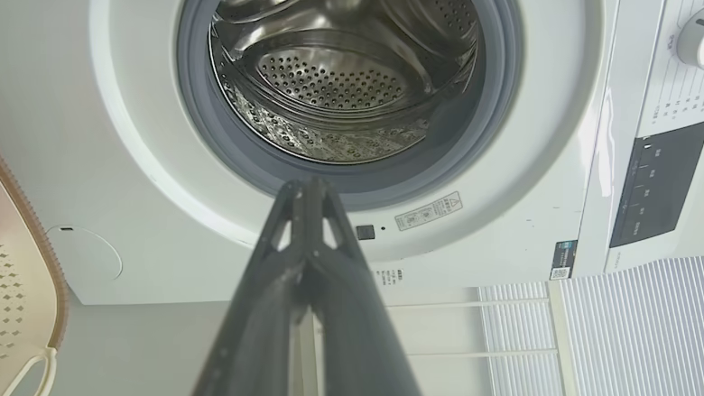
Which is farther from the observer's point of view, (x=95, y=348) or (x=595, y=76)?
(x=95, y=348)

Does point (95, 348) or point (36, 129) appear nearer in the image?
point (36, 129)

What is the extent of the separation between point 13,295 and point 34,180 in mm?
140

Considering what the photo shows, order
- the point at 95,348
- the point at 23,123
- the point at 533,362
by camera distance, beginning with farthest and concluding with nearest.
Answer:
1. the point at 533,362
2. the point at 95,348
3. the point at 23,123

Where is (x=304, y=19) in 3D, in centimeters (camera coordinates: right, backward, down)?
(-8.6, -77.5, -32.2)

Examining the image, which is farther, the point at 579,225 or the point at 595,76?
the point at 579,225

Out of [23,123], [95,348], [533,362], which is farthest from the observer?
[533,362]

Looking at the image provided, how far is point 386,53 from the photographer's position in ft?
2.608

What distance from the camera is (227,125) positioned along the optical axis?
1.621ft

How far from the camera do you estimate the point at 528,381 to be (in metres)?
1.796

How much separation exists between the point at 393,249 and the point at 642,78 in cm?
32.4

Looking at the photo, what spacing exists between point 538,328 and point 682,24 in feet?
5.151

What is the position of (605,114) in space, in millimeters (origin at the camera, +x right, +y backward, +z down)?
(250, -453, -84)

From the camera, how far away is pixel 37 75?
0.426m

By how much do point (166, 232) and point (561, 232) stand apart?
0.485 metres

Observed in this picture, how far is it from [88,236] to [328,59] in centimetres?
50.0

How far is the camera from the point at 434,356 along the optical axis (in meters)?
1.903

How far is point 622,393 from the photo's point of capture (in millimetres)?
1499

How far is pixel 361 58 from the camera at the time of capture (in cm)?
80.4

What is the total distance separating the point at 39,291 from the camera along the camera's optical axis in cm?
46.8

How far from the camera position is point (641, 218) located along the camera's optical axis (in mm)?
543

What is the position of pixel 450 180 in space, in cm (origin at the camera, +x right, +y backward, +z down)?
(11.2, -52.2, -2.0)
